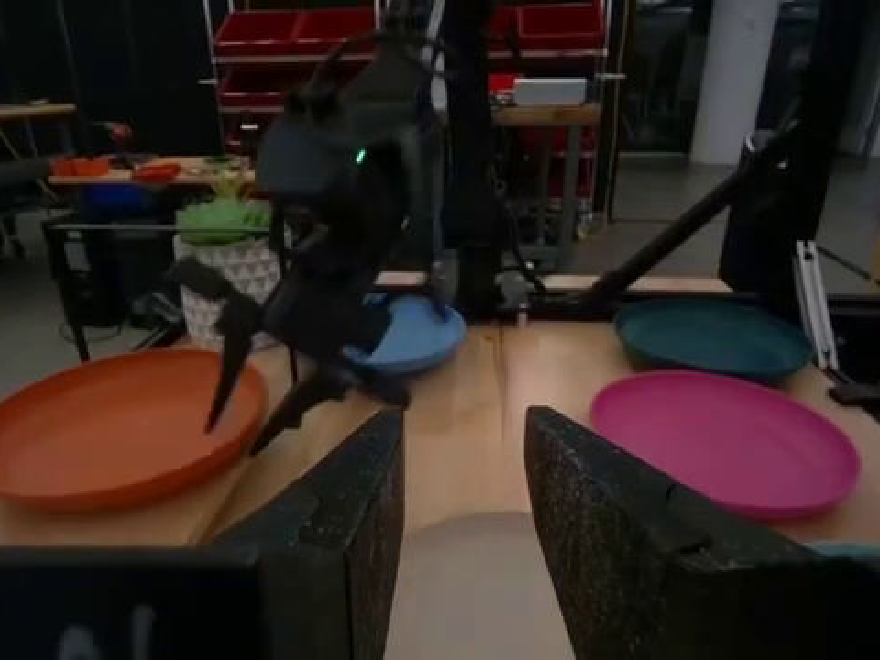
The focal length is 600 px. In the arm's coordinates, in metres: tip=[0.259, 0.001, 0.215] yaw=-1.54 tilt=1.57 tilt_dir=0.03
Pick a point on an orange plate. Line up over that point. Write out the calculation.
Orange plate: pixel (92, 442)
Going straight down, the gripper lands: below the picture
Gap right in the picture ≈ -0.258 m
Gap up in the picture ≈ 0.294 m
Picture right, in the arm's axes = (cos(yaw), sin(yaw)) = (cos(-1.54), sin(-1.54)) = (0.031, -1.000)
Picture up, in the arm's axes = (-sin(yaw), cos(yaw)) = (1.000, 0.031)
Move = gap right × picture right + gap up × picture up = -0.258 × (0.031, -1.000) + 0.294 × (1.000, 0.031) = (0.286, 0.267) m
New position = tip + move = (0.259, 0.001) + (0.286, 0.267) = (0.545, 0.268) m
Length of the move = √(0.286² + 0.267²) = 0.391 m
Lined up already (within 0.02 m)? 0.391 ≥ 0.02, so no
